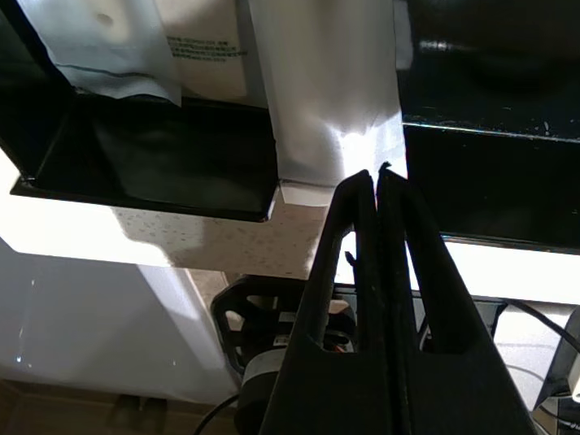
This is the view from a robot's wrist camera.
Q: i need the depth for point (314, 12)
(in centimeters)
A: ~11.5cm
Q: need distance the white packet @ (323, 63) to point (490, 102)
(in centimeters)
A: ~7.1cm
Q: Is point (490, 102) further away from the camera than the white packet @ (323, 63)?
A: Yes
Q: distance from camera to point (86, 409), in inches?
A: ~55.7in
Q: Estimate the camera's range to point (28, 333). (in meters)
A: ~1.182m
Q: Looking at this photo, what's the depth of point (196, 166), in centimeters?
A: ~17.9cm
